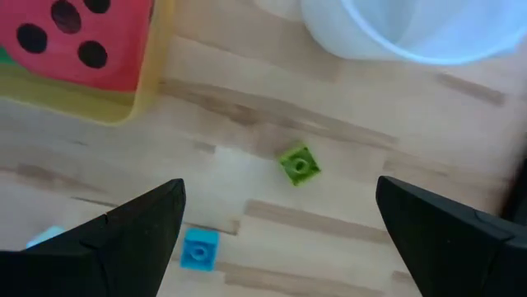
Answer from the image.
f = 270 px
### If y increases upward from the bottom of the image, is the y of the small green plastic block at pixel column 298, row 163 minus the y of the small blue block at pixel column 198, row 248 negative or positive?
Positive

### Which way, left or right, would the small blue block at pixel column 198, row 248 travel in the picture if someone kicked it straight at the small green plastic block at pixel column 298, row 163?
Right

